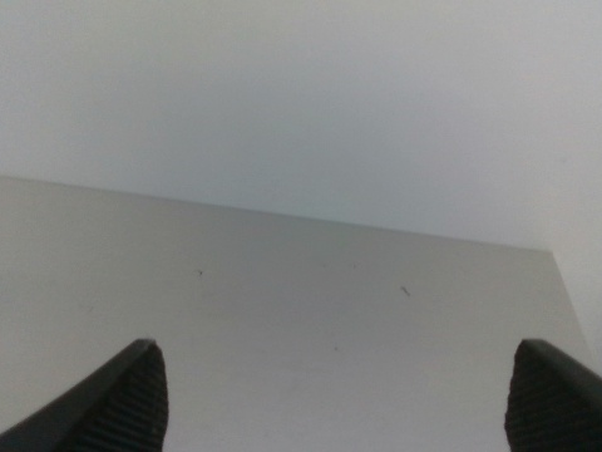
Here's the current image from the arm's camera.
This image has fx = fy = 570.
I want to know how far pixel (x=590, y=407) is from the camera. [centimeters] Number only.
8.8
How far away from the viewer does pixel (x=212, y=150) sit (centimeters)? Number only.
65.1
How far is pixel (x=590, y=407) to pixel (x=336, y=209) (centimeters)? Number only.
57.5
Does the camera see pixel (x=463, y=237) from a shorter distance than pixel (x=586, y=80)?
nope
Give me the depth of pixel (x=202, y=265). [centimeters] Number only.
58.2
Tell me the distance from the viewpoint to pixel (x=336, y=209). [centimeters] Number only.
66.1
